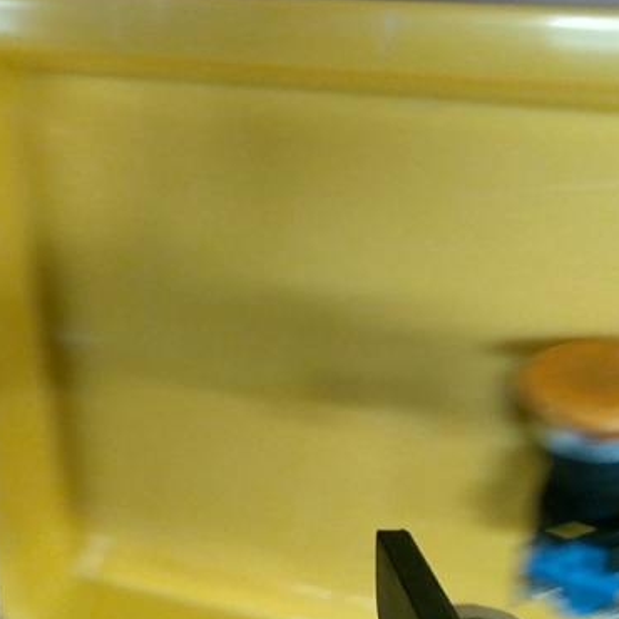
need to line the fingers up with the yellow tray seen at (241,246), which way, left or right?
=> right
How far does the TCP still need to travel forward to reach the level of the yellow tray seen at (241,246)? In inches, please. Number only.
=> 1.7
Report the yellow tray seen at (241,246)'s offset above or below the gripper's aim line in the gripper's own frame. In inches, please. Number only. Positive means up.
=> 2.9
